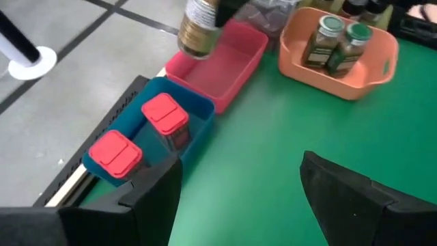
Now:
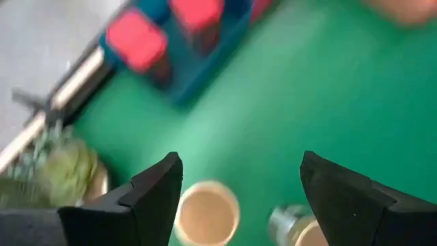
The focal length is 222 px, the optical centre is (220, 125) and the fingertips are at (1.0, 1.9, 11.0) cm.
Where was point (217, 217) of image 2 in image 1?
out of view
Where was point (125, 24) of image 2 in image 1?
[104, 142]
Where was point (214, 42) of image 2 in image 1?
[187, 140]
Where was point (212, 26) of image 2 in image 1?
[182, 129]
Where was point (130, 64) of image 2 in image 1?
[110, 174]
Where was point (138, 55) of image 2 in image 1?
[116, 166]
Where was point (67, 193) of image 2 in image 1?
out of view
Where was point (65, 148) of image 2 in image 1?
out of view
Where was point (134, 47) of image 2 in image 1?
[113, 158]
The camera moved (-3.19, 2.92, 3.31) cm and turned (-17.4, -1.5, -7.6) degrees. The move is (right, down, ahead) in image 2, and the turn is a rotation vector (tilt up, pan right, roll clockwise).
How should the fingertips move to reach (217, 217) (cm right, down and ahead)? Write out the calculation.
Same point in image 1: out of view, so can't triangulate
Estimated depth ~ 20.8 cm
Right of the camera = (x - centre x) * depth / focal length = (217 - 220) * 20.8 / 222 = -0.3 cm
Down from the camera = (y - centre y) * depth / focal length = (217 - 125) * 20.8 / 222 = 8.6 cm
From the fingertips = (right, down, depth) - fingertips = (-0.3, 8.6, 20.8) - (1.0, 1.9, 11.0) = (-1.3, 6.7, 9.8) cm
Is that point where the fingertips would close? no
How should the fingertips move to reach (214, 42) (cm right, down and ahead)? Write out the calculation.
Same point in image 1: (187, 140)
Lens distortion: small
Without the rotation = (187, 140) rotated by (17.4, 1.5, 7.6) degrees = (195, 68)
Parallax in y = 68 - 42 = 26 px
Pixels from centre = 68 - 125 = -57 px
Depth = (focal length * move down - pixels from centre * move ahead) / parallax = (222 * 2.92 - (-57) * 3.31) / 26 = (648.24 - (-188.67)) / 26 = 836.91 / 26 = 32.2 cm
Right of the camera = (x - centre x) * depth / focal length = (214 - 220) * 32.2 / 222 = -0.9 cm
Down from the camera = (y - centre y) * depth / focal length = (42 - 125) * 32.2 / 222 = -12.0 cm
From the fingertips = (right, down, depth) - fingertips = (-0.9, -12.0, 32.2) - (1.0, 1.9, 11.0) = (-1.9, -13.9, 21.2) cm
Is that point where the fingertips would close? no
